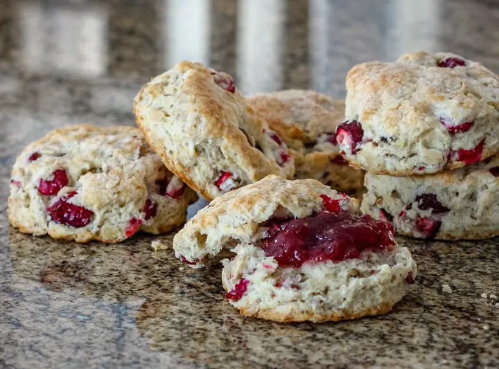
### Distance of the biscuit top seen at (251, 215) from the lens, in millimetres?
Looks like 425mm.

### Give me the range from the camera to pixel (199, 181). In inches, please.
Pixel (199, 181) sits about 18.8in away.

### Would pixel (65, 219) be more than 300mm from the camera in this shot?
yes

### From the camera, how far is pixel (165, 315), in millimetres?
It's about 423mm away.

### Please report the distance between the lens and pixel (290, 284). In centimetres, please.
It's about 41.4cm away.

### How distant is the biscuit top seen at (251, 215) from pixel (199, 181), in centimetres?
~5.7cm

